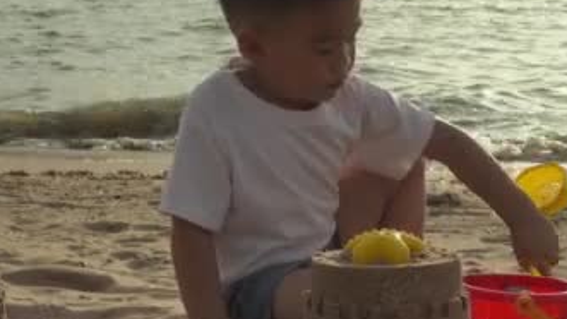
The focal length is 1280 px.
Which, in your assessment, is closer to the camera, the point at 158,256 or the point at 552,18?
the point at 158,256

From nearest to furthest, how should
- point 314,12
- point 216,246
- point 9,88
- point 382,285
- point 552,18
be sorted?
point 382,285 → point 314,12 → point 216,246 → point 9,88 → point 552,18

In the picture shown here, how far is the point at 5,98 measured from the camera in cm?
1092

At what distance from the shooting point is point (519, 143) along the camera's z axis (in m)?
8.20

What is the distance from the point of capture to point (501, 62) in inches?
541

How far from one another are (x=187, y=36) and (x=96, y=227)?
40.8 feet

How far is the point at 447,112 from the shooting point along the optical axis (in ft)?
32.5

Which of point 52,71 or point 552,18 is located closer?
point 52,71

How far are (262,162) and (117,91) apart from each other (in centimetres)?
840

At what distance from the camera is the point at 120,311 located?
3470 mm

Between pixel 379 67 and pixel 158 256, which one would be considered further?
pixel 379 67

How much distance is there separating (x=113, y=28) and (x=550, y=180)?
15.5 metres

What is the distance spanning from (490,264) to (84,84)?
812 centimetres

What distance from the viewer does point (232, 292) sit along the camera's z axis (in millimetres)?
3059

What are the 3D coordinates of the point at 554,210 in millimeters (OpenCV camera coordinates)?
(707, 132, 3312)

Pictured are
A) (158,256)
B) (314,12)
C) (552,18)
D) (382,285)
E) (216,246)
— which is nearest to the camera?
(382,285)

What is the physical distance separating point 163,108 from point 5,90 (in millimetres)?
2330

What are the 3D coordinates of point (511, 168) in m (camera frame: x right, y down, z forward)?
(1.28, 0.05, 7.17)

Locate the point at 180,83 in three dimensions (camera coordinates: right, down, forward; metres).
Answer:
(-0.95, -0.71, 11.97)

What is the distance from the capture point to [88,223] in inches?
193

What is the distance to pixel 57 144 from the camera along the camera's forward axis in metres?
8.61

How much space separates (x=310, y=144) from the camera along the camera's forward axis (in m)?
3.03

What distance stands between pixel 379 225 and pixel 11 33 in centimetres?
1440
